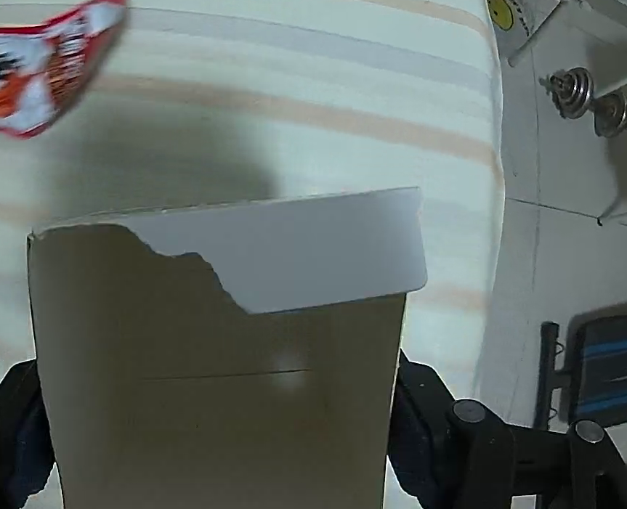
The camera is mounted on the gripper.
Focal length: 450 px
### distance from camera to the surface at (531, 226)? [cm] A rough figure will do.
Roughly 109 cm

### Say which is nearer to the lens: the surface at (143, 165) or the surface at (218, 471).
The surface at (218, 471)

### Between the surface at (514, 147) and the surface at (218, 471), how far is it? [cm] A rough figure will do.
Roughly 119 cm

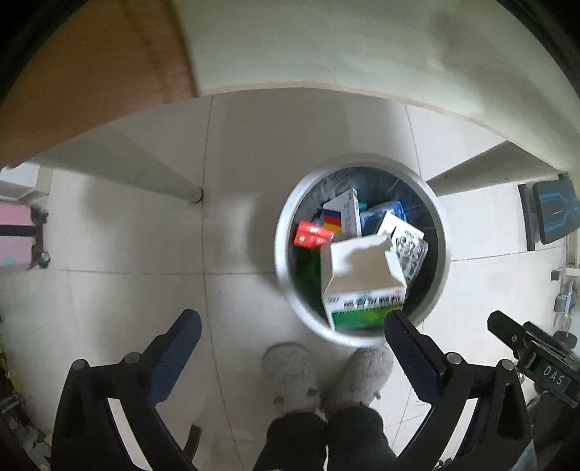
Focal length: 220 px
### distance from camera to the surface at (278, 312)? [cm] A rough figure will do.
Roughly 57 cm

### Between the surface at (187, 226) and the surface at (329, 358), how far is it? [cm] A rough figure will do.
Roughly 54 cm

